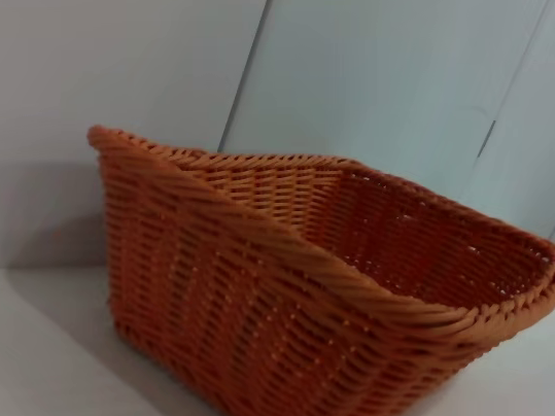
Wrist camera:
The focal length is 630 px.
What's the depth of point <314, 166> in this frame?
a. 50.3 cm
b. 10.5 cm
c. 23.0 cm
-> a.
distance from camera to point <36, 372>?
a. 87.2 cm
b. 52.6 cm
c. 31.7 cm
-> c.
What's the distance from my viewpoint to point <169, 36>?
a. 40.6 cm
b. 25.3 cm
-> a.
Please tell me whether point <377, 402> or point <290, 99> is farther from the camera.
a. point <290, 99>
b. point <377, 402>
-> a.
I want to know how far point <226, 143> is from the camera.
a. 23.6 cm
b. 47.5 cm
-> b.
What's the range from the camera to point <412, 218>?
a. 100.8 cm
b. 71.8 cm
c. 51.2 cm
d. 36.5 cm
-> c.
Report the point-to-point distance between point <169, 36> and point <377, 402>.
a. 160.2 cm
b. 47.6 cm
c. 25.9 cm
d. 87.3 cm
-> c.
